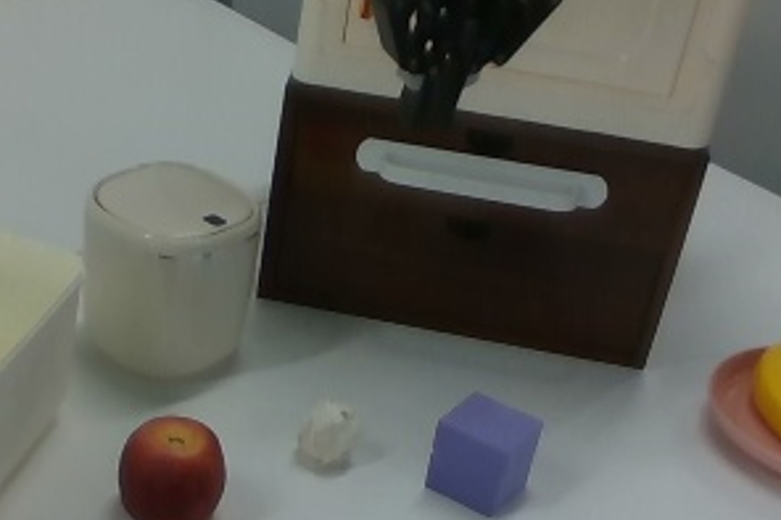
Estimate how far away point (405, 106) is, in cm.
102.0
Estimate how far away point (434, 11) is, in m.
0.973
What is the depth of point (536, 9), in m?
1.000
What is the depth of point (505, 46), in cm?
101.1
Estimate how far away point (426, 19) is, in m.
0.992
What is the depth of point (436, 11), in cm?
97.2
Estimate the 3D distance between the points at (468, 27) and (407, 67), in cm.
5.0
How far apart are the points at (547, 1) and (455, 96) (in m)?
0.080
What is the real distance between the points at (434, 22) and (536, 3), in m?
0.066
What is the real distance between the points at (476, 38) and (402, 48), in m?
0.053
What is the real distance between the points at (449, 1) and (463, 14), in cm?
1.2
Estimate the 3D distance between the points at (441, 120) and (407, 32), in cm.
8.7
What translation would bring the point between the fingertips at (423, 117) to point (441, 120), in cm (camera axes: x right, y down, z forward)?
1.2, 0.2, -0.2
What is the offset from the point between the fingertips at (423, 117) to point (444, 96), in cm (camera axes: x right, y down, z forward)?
1.3, -1.2, -0.7
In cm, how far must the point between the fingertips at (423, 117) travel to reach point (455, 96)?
2.6
